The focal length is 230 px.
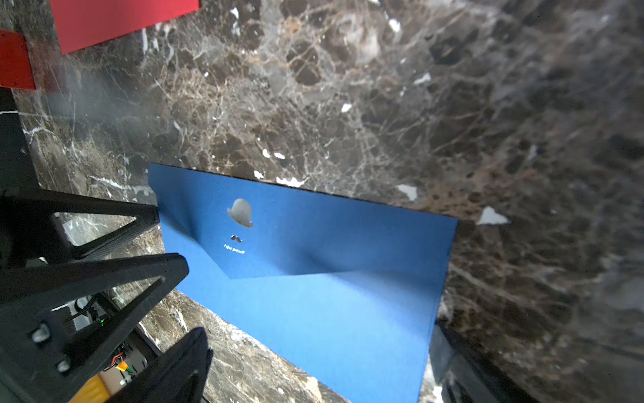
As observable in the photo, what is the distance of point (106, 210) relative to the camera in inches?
6.80

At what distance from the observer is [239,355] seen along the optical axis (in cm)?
18.5

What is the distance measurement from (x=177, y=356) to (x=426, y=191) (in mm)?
102

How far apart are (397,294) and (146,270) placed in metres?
0.14

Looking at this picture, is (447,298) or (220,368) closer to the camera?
(447,298)

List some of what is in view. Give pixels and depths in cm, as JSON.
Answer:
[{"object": "envelope", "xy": [314, 278], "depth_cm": 12.2}]

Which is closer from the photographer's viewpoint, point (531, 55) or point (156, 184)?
point (531, 55)

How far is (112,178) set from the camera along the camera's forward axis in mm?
234

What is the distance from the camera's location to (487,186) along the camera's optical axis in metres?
0.08

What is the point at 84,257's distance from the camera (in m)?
0.18

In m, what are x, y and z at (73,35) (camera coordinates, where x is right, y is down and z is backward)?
(-0.219, -0.143, -0.201)

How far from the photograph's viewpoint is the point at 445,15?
0.07 metres

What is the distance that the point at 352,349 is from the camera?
0.396ft

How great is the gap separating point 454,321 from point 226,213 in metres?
0.14

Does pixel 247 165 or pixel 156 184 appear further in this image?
pixel 156 184

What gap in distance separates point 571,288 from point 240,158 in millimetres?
149

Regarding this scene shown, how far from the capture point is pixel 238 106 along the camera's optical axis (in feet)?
0.41

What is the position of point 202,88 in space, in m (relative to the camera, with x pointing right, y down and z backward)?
(-0.070, -0.066, -0.135)
